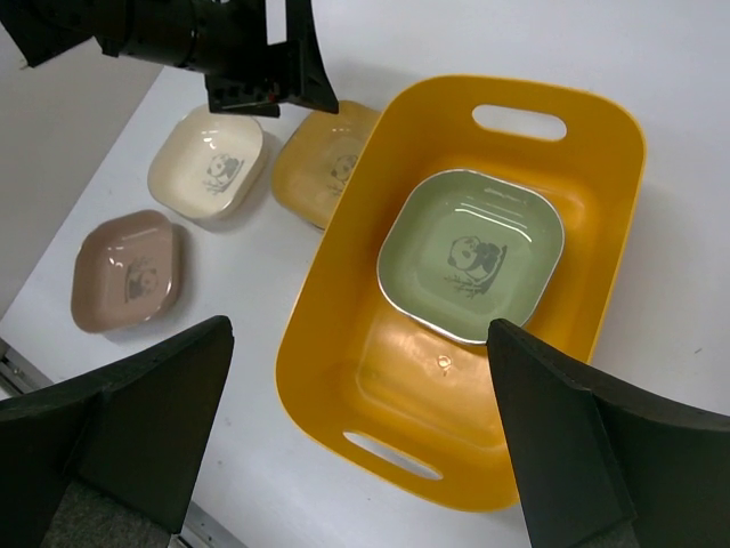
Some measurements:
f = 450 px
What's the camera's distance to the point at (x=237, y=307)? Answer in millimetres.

499 millimetres or so.

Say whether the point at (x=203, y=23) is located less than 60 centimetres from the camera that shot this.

Yes

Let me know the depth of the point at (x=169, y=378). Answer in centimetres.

Looks like 10.5 centimetres.

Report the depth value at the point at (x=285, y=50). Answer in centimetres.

Maybe 37.7 centimetres.

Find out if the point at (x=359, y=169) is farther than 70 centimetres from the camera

No

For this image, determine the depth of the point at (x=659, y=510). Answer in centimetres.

The point at (x=659, y=510) sits about 6.2 centimetres away.

